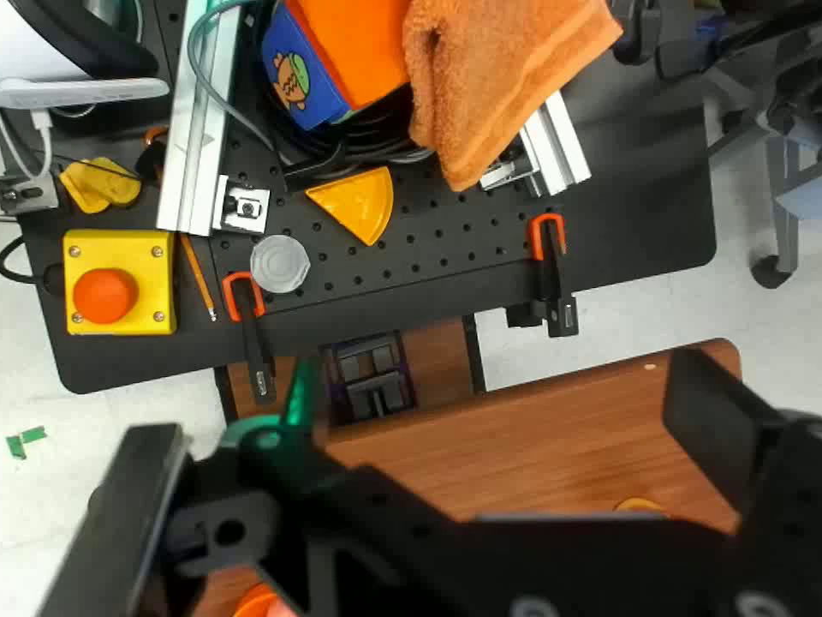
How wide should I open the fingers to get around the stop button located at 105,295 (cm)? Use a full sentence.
The width across the stop button located at 105,295 works out to 7.7 cm.
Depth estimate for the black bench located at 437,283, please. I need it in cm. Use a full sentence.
Looking through the camera, the black bench located at 437,283 is about 53.0 cm away.
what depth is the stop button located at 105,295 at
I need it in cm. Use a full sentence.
The range from the camera to the stop button located at 105,295 is 44.3 cm.
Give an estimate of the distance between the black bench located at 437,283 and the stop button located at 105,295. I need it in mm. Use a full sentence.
A string stretched from the black bench located at 437,283 to the stop button located at 105,295 would measure 256 mm.
